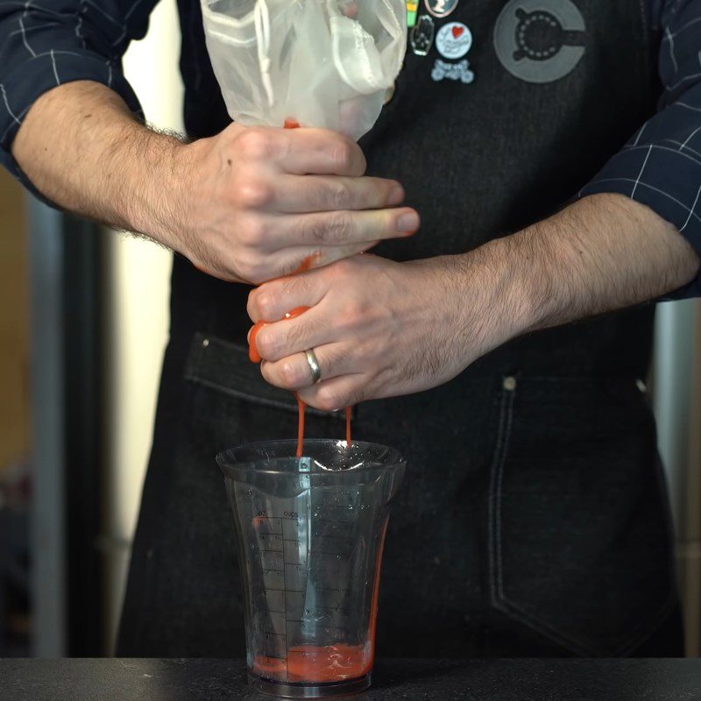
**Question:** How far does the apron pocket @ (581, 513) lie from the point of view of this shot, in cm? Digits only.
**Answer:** 122.3

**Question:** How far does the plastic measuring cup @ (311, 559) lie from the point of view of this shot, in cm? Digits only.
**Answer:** 92.5

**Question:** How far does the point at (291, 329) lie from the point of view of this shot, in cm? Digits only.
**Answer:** 98.9

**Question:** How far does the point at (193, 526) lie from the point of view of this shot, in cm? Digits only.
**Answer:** 124.1

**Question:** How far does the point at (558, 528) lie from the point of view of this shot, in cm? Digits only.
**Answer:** 122.0

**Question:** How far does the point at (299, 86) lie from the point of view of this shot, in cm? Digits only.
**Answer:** 97.2

